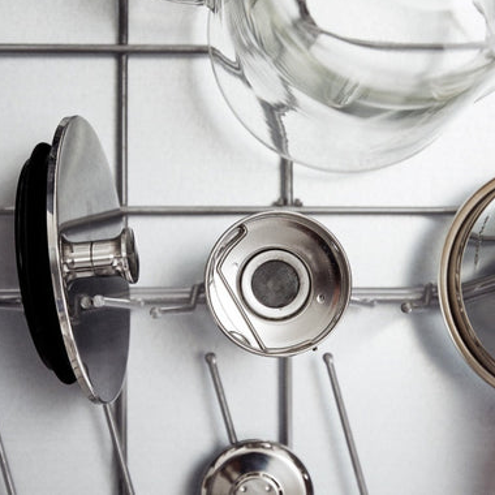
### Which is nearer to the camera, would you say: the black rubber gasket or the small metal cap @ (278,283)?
The black rubber gasket

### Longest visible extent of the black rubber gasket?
9.0 cm

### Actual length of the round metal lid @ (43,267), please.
10.8 cm

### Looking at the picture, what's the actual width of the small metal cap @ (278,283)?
6.3 cm

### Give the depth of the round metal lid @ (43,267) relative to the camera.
42.2 cm

